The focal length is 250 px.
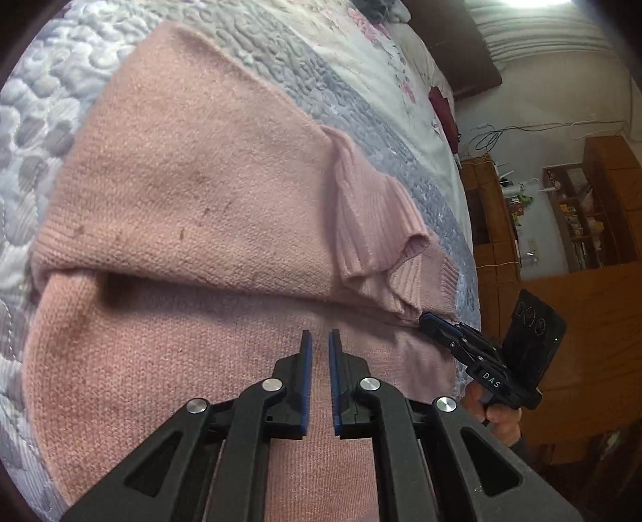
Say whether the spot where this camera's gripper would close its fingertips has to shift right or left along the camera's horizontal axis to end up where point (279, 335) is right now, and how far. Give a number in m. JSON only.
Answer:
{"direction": "left", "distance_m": 0.023}

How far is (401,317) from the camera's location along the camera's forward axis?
218mm

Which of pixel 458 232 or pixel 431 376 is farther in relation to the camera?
pixel 458 232

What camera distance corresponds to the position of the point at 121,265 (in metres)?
0.071

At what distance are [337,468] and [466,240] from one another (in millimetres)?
775

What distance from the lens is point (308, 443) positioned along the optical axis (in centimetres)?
13.0

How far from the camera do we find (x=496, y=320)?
1.336m

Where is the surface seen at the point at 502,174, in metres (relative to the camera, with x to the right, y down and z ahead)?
(1.709, -0.926, 1.724)

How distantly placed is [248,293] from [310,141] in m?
0.118

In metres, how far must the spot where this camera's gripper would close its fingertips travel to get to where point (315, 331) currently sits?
0.023

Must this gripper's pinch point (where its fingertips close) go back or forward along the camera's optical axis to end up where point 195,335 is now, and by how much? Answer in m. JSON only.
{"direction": "back", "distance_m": 0.032}

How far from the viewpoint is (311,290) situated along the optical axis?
0.139 m

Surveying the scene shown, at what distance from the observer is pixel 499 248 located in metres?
1.454

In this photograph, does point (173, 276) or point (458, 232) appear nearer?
point (173, 276)

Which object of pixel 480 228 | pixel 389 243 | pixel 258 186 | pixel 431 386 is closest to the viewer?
pixel 258 186

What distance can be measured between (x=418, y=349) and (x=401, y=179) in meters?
0.248

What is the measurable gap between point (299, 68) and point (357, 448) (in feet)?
1.254

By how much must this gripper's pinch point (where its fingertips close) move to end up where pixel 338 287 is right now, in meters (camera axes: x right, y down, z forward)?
(0.011, -0.026, 0.022)

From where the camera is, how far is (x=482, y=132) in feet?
4.858

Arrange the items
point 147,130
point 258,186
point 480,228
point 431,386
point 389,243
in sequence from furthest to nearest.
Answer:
1. point 480,228
2. point 431,386
3. point 389,243
4. point 258,186
5. point 147,130

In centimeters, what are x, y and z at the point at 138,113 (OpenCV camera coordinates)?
(-9.0, -7.8, 7.6)

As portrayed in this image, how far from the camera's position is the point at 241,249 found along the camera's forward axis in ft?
0.355

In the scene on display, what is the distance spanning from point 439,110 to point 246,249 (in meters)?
1.202

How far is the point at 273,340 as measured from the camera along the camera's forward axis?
5.07 inches

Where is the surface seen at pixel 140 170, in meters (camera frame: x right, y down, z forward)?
(-0.079, -0.045, 0.079)

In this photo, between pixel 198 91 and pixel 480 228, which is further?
pixel 480 228

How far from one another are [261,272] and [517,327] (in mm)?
285
